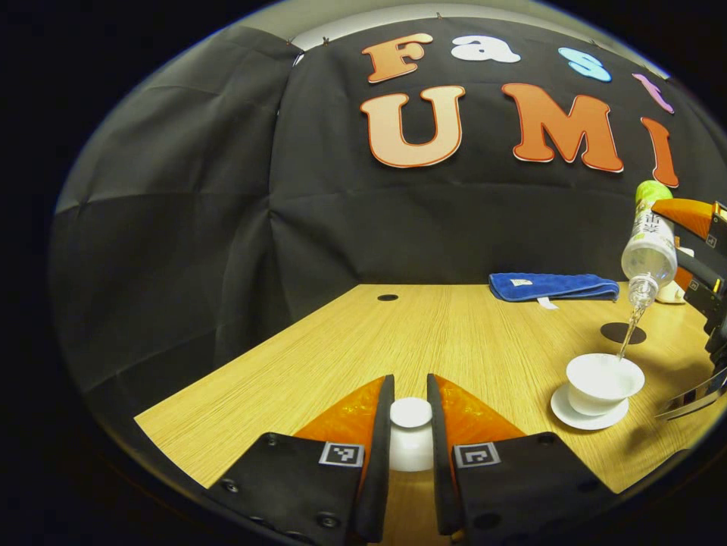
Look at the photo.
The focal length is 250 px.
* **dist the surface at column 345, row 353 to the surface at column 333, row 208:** 0.511m
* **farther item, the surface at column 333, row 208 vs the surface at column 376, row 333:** the surface at column 333, row 208
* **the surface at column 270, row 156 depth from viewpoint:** 0.671m
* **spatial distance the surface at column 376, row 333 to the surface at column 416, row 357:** 0.117m
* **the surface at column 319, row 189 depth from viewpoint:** 0.708m
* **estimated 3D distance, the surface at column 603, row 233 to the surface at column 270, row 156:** 1.071m
